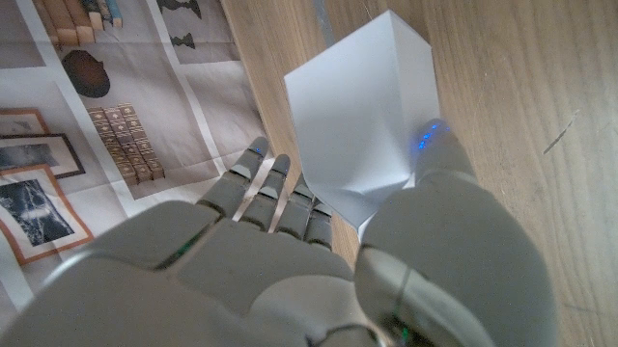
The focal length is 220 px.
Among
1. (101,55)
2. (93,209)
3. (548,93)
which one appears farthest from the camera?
(101,55)

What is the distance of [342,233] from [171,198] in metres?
0.313

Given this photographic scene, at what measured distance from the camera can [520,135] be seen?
0.200 meters

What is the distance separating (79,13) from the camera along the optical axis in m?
0.344

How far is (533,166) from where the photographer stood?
0.656ft

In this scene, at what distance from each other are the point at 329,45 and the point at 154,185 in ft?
1.144

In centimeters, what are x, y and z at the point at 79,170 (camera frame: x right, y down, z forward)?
(-33.6, -1.5, 31.2)

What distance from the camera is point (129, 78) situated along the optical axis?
374mm

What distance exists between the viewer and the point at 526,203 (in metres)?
0.212

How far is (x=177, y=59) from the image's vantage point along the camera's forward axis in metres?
0.421

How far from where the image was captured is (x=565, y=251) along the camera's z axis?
203 mm

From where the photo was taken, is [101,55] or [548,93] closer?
[548,93]

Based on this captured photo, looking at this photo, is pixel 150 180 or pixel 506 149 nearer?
pixel 506 149

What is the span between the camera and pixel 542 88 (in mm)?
182

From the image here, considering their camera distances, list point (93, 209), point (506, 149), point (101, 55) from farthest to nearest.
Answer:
point (101, 55)
point (93, 209)
point (506, 149)

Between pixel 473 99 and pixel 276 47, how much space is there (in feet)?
1.058

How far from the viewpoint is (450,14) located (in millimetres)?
208

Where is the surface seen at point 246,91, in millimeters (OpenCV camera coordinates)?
(-153, -194, 503)

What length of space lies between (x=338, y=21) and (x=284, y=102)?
17.2cm

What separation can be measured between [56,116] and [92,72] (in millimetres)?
81

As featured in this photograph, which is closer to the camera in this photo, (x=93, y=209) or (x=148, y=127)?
(x=93, y=209)

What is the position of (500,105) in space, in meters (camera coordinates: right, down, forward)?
(0.177, -0.066, 0.203)

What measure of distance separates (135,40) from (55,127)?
184 mm
